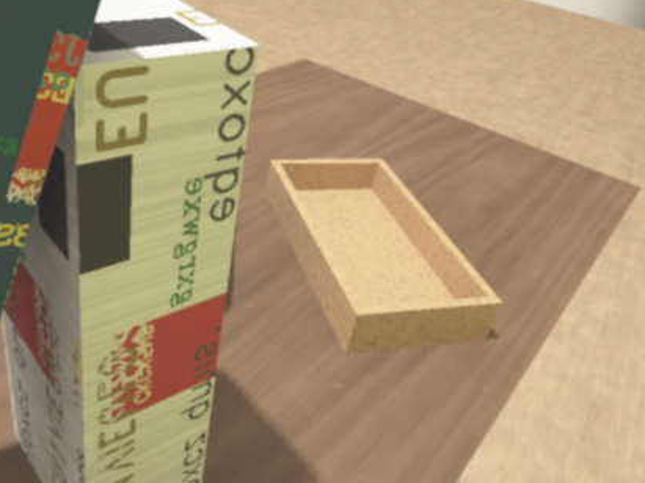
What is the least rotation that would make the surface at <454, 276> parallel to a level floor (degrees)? 90
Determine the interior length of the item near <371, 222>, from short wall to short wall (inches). 5
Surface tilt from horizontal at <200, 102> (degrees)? 90
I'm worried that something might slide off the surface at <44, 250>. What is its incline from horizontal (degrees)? 90
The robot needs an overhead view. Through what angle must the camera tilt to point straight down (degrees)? 57
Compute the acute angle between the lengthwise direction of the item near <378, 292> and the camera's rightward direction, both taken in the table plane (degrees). 70
